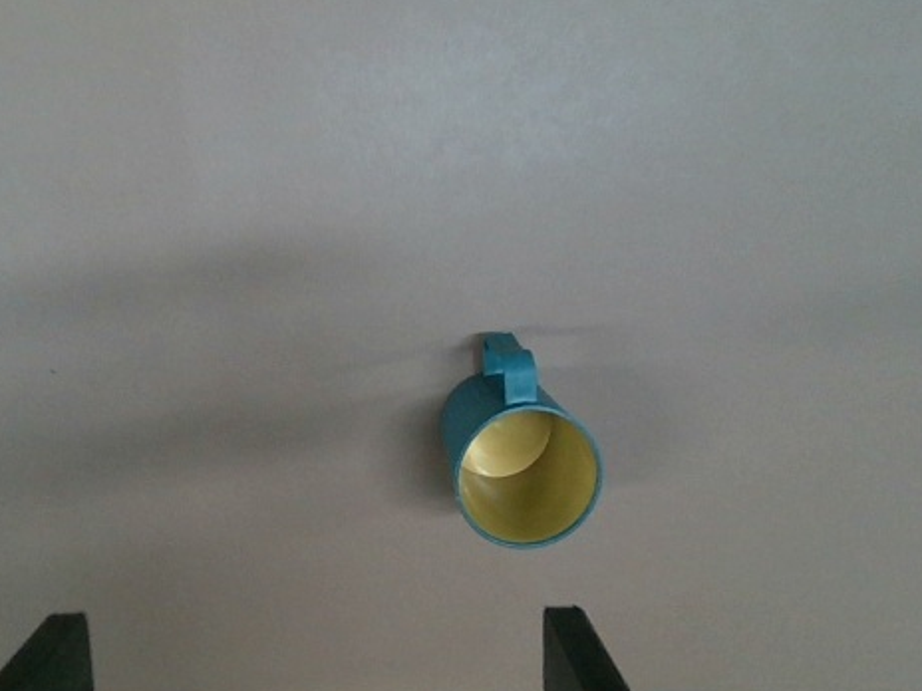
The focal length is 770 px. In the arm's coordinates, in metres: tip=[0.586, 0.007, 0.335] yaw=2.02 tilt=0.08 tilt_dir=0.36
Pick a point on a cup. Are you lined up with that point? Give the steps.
Cup: at (523, 461)
Going straight down, the gripper lands at: (353, 329)
Gap right in the image ~ 0.111 m
Gap up in the image ~ -0.089 m
Image right, in the arm's axes = (cos(yaw), sin(yaw)) = (cos(2.02), sin(2.02)) = (-0.434, 0.901)
Image up, in the arm's axes = (-sin(yaw), cos(yaw)) = (-0.901, -0.434)
Move = gap right * image right + gap up * image up = 0.111 * (-0.434, 0.901) + (-0.089) * (-0.901, -0.434) = (0.032, 0.139) m
Target = tip + move = (0.586, 0.007) + (0.032, 0.139) = (0.618, 0.146) m
Length of the move = sqrt(0.032**2 + 0.139**2) = 0.143 m
Lined up (within 0.02 m)? 0.143 >= 0.02, so no
